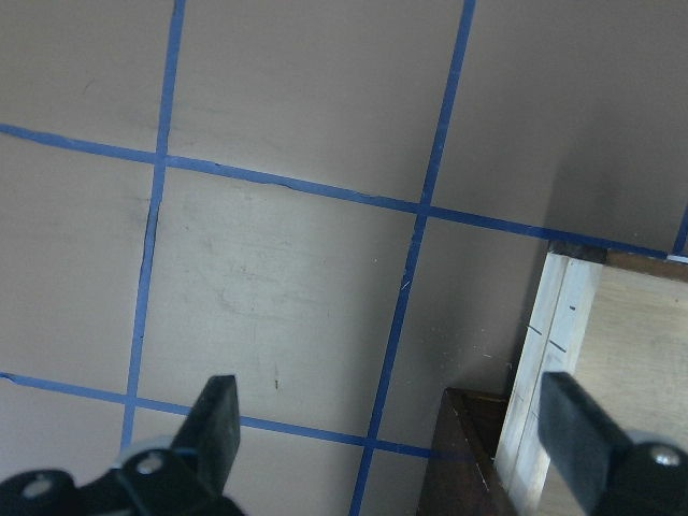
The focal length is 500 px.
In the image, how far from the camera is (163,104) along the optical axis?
0.43m

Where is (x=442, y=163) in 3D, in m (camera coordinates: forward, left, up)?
(0.445, -0.079, 0.082)

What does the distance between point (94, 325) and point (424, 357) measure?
31.2cm

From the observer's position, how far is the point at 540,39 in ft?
1.40

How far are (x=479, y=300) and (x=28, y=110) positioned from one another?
0.43m

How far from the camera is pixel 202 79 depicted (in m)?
0.43

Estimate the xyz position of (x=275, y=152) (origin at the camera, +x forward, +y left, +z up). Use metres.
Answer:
(0.443, 0.068, 0.092)

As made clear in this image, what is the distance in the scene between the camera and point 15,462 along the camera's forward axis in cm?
49.8

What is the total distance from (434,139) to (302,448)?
322mm

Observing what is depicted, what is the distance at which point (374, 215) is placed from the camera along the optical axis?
17.86 inches

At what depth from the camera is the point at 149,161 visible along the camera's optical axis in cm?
44.3

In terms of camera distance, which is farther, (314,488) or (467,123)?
(314,488)

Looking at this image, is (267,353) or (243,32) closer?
(243,32)

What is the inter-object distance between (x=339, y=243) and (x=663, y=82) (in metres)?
0.32

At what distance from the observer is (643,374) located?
0.36 meters

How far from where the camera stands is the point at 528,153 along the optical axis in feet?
1.46

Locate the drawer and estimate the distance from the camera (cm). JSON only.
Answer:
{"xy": [464, 457], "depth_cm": 39.3}

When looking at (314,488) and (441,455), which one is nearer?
(441,455)
